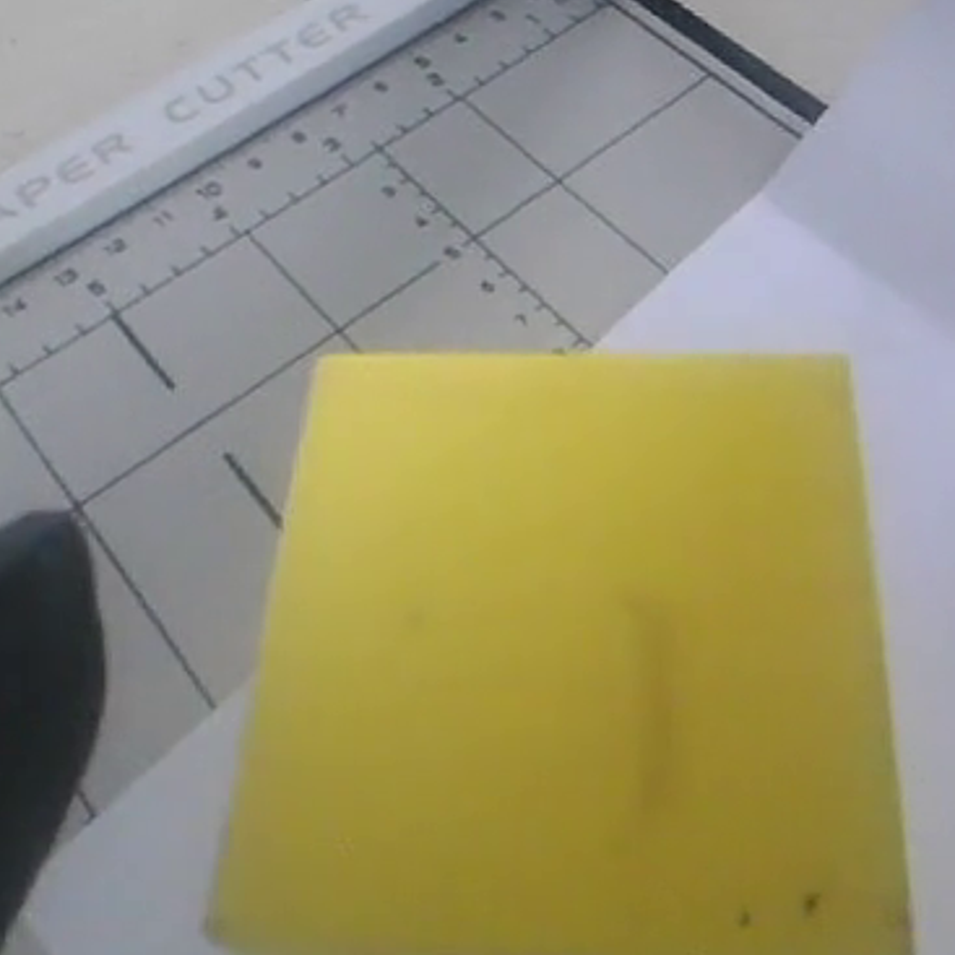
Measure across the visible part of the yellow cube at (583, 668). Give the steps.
Real span: about 5.9 cm
Opposite edges: (258, 668), (883, 668)
Apparent span = 883 - 258 = 625 px
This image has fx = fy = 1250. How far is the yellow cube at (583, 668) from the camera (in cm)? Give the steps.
Depth = focal length * real span / apparent span = 1250 * 5.9 / 625 = 11.8 cm
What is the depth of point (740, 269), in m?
0.22
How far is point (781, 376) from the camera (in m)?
0.14
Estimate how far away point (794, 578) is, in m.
0.12
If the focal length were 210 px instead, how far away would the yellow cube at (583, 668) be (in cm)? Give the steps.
Depth = focal length * real span / apparent span = 210 * 5.9 / 625 = 2.0 cm
